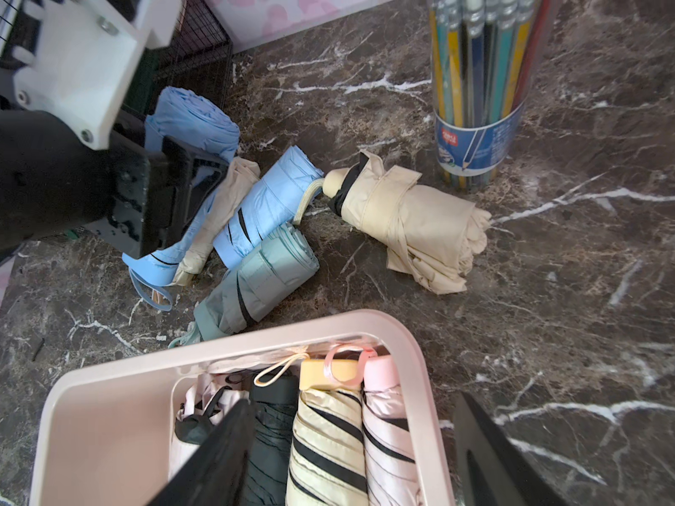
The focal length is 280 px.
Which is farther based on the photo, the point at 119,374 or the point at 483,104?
the point at 119,374

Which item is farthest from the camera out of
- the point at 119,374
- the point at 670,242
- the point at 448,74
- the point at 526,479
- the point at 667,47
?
the point at 667,47

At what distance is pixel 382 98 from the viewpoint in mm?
357

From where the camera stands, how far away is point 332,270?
327 millimetres

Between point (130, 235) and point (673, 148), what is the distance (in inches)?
17.00

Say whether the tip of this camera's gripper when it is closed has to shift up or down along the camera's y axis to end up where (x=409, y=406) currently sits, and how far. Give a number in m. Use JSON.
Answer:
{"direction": "down", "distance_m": 0.018}

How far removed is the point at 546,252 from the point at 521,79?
0.153 m

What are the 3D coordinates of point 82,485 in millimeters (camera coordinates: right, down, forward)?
(-203, 173, 226)

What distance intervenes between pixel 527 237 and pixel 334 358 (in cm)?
20.9

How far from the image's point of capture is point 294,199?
327 mm

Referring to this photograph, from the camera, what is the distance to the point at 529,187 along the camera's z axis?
27.7 centimetres

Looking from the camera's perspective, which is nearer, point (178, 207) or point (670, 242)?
point (178, 207)

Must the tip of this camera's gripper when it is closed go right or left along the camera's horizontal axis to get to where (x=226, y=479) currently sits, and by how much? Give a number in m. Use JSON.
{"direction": "left", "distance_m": 0.037}

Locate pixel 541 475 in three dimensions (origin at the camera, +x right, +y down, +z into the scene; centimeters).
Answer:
(16.4, 16.7, 22.6)

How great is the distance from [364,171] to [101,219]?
0.684 feet

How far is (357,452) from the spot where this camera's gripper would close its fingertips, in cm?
15.4

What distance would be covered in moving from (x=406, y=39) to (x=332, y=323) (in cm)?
36.9

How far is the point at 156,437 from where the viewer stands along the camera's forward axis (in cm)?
28.5

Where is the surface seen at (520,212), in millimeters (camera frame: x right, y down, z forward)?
(178, -37, 275)

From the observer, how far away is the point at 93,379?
0.214 meters

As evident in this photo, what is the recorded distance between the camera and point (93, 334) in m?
0.433

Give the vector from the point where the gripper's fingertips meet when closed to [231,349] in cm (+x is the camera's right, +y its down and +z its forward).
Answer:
(-7.3, 0.6, 8.5)

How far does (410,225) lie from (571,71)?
232 mm

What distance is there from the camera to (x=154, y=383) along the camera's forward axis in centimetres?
28.9

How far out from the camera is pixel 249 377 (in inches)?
12.42

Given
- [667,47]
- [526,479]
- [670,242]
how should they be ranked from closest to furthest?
[526,479] → [670,242] → [667,47]

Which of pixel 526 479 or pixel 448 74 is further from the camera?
pixel 448 74
